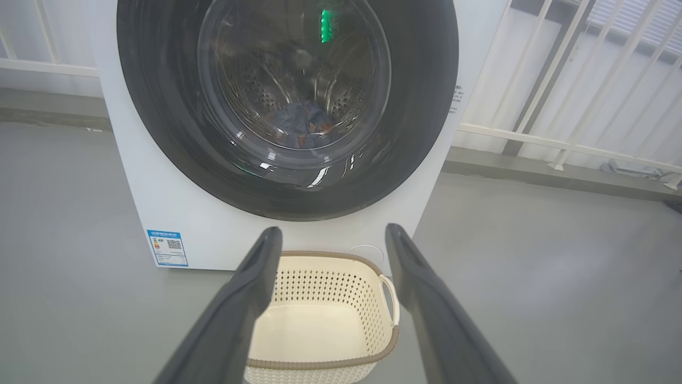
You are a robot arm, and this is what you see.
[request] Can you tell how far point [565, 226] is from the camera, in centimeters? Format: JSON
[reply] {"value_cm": 108.5}
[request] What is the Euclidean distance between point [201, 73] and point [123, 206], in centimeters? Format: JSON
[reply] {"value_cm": 60.8}
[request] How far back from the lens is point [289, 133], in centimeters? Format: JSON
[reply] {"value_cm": 47.1}
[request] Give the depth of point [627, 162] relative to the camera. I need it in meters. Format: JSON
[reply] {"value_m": 1.626}
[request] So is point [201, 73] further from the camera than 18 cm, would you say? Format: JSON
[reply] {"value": true}
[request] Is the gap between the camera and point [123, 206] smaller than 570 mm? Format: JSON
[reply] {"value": false}
